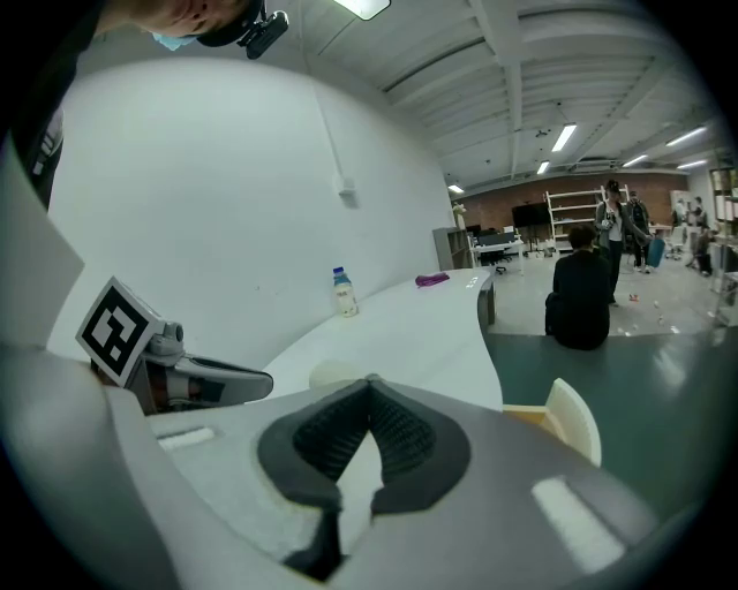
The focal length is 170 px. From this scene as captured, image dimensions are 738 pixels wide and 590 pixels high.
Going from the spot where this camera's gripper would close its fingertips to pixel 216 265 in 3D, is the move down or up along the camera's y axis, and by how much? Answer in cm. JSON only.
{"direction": "up", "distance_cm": 14.3}

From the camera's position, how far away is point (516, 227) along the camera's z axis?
4.40 metres

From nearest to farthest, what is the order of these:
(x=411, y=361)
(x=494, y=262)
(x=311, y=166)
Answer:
(x=411, y=361) < (x=311, y=166) < (x=494, y=262)

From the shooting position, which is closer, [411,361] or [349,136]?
[411,361]

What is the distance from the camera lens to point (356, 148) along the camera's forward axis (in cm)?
88.0

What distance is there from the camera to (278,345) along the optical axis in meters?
0.57

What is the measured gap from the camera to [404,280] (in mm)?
1174

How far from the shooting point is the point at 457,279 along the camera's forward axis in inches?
31.63

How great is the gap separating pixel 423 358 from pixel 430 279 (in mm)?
577

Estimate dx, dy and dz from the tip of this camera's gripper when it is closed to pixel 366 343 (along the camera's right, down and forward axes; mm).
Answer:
(-2, 80, 349)

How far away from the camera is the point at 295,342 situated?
569 mm

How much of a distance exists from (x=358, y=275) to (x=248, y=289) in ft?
1.64

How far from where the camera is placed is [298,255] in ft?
2.11

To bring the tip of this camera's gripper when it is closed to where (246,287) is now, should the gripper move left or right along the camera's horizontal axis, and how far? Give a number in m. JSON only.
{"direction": "left", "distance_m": 0.399}

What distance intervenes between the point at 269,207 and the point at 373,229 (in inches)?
22.15

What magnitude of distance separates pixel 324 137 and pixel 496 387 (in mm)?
1164

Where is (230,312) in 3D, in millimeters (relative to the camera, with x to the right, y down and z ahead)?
(-441, 58, 465)

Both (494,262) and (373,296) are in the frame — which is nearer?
(373,296)

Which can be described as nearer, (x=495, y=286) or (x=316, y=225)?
(x=316, y=225)

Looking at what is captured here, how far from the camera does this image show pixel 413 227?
1.31 m

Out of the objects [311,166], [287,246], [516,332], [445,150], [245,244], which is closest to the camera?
[245,244]

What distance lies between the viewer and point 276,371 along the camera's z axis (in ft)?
1.36

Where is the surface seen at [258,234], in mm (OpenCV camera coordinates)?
(-386, -210, 533)

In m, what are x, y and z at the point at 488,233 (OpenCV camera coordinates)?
(3.138, -1.618, 3.959)

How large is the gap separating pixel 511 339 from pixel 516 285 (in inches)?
91.93

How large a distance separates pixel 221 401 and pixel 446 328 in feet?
1.47

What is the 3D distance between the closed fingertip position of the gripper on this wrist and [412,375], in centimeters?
23.3
